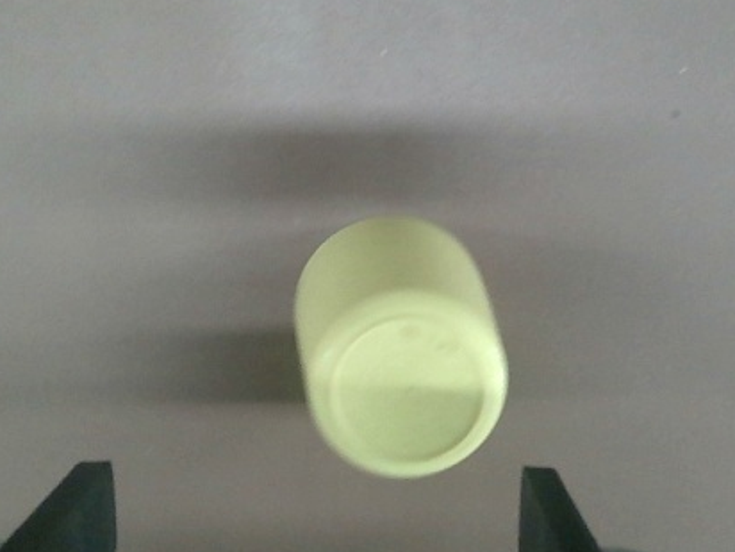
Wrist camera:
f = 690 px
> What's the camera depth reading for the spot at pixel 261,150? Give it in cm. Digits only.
26.1
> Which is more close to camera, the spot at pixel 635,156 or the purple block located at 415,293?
not in this picture
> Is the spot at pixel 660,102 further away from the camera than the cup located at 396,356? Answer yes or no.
yes
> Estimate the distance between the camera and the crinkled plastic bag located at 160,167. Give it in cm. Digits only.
no crinkled plastic bag in this image
